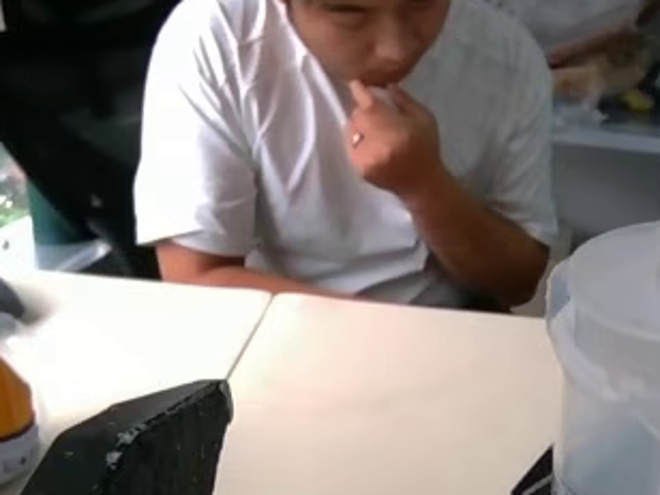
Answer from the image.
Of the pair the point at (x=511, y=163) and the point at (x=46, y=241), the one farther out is the point at (x=46, y=241).
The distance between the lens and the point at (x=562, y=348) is 14.0 cm.
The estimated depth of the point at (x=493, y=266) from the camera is 93.6 cm.
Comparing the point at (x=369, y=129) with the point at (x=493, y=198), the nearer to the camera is the point at (x=369, y=129).
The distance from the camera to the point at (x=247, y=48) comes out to 90.2 cm.
